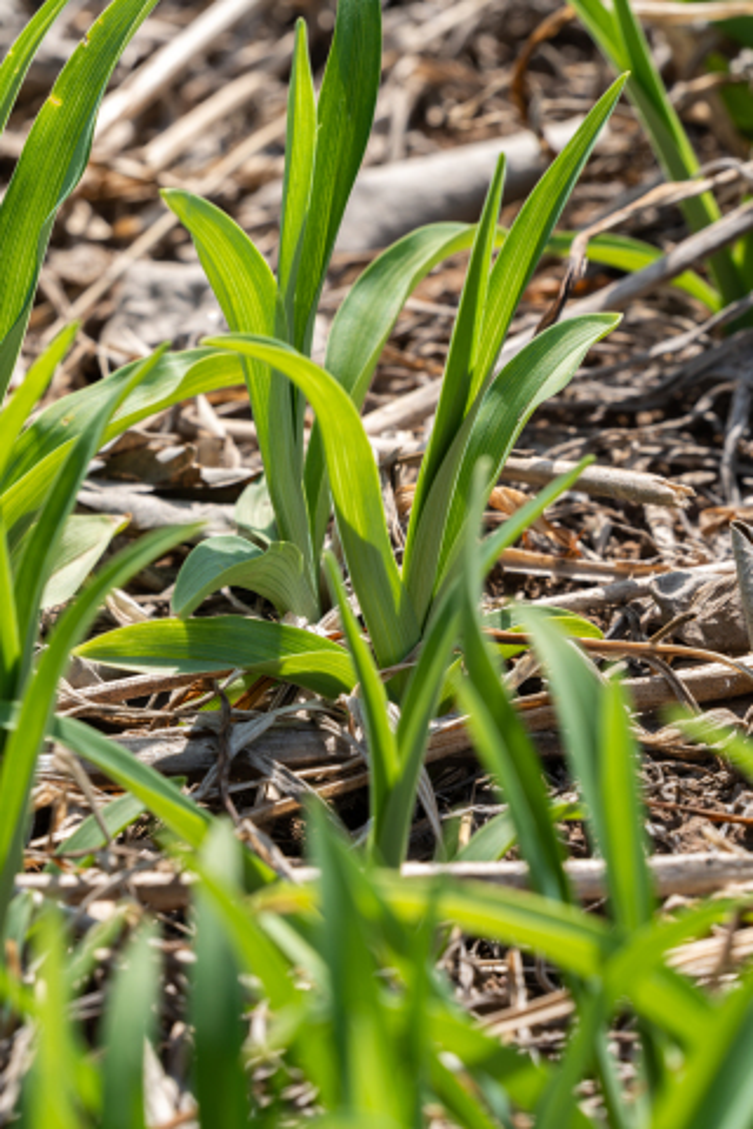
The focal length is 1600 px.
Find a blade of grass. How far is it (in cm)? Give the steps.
Location: (227, 650)
Endpoints: (81, 645), (351, 664)
Size in pixels = sqrt((351 - 81)^2 + (664 - 645)^2) = 271 px
Real size: about 9.5 cm
Distance from the camera = focal length * real size / size in pixels = 1600 * 9.5 / 271 = 56.1 cm
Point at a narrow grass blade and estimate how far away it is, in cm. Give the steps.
Location: (457, 356)
Endpoints: (410, 553), (500, 158)
Size in pixels = sqrt((500 - 410)^2 + (553 - 158)^2) = 405 px
Real size: about 14.1 cm
Distance from the camera = focal length * real size / size in pixels = 1600 * 14.1 / 405 = 55.7 cm
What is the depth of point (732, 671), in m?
0.59
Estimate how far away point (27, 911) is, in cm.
46.1
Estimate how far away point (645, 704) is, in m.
0.58
